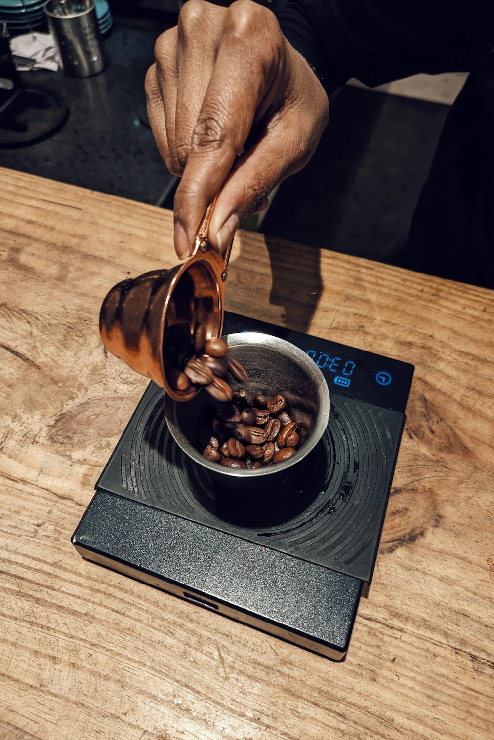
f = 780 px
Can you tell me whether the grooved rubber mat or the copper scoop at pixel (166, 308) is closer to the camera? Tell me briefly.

The copper scoop, I think.

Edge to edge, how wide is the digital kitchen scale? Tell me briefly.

Maybe 15.0 centimeters.

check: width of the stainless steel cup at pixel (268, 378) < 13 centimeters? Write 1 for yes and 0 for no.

1

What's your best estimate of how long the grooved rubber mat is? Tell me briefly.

Somewhere around 13.1 centimeters.

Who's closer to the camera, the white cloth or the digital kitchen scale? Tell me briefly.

The digital kitchen scale is closer.

